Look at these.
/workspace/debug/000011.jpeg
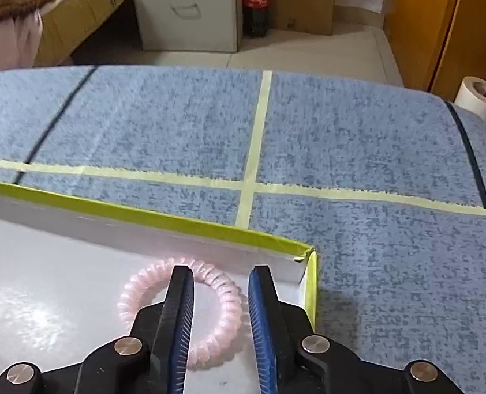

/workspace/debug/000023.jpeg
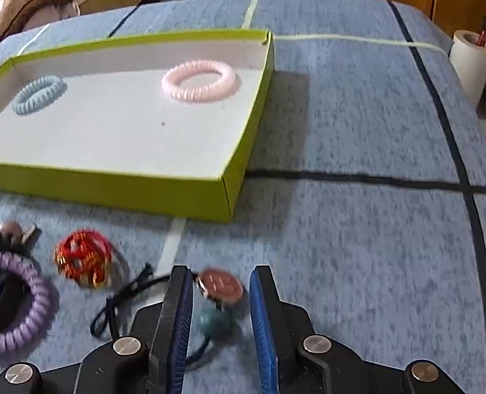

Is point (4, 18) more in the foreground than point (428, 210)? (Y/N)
N
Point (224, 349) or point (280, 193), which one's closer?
point (224, 349)
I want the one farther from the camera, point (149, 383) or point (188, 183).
point (188, 183)
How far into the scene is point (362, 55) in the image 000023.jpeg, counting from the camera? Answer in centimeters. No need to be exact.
27 centimeters
